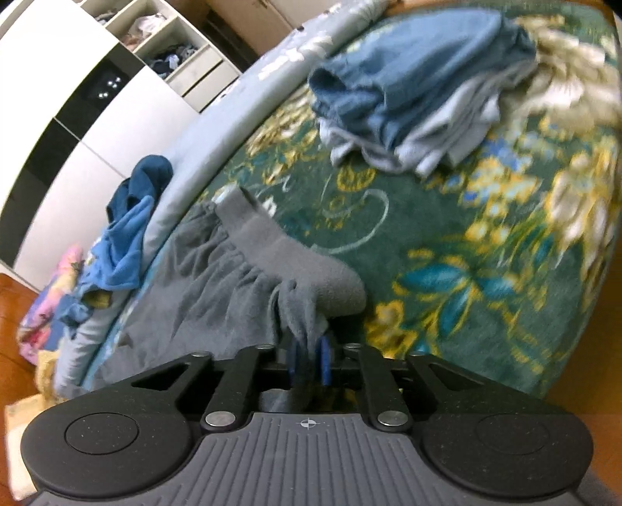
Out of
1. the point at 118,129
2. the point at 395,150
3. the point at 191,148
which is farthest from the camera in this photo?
the point at 118,129

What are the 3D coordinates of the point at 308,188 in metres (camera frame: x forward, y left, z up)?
(0.302, -0.001, 0.082)

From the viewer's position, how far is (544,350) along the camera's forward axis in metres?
0.110

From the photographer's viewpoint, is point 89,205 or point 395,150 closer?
point 395,150

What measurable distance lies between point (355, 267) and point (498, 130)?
0.173m

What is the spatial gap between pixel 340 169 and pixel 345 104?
0.081 metres

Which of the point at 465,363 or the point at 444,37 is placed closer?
the point at 465,363

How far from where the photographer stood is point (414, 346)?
0.514 ft

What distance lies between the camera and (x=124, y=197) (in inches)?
27.02

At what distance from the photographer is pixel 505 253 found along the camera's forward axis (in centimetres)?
14.6

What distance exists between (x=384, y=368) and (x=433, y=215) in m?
0.145

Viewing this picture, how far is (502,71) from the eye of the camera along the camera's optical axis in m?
0.179

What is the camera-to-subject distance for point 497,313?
5.32 inches

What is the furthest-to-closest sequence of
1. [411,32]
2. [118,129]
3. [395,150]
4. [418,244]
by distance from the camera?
[118,129], [411,32], [395,150], [418,244]

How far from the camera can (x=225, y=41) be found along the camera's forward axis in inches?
109.41

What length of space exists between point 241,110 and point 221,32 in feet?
11.442

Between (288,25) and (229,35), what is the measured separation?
3.413 feet

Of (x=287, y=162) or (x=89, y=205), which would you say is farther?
(x=89, y=205)

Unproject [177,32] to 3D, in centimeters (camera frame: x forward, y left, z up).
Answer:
(146.6, 96.6, 172.8)

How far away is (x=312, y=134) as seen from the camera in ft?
1.232

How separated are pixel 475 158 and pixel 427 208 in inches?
2.45

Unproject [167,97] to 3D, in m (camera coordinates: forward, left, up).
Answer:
(1.490, 0.901, 1.087)

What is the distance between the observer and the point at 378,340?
6.75 inches
